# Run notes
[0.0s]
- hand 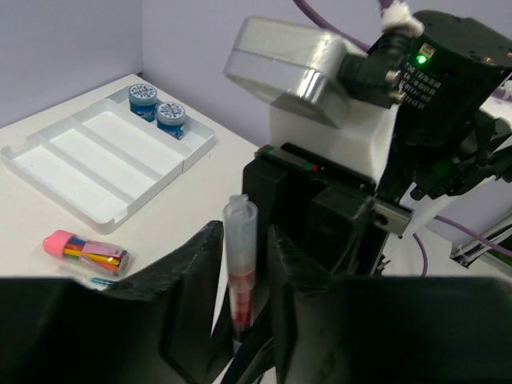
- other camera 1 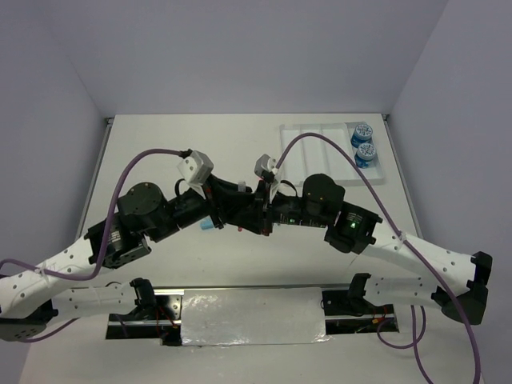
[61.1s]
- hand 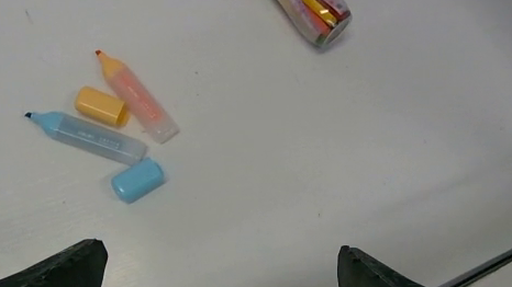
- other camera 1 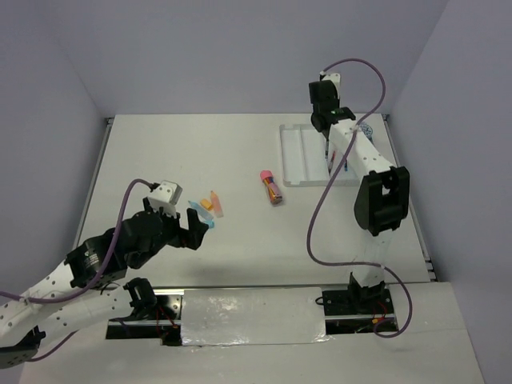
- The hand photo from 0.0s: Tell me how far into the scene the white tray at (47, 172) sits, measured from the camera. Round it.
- It's roughly 24 inches from the lens.
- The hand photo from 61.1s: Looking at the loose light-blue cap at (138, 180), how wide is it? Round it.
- 1 inch
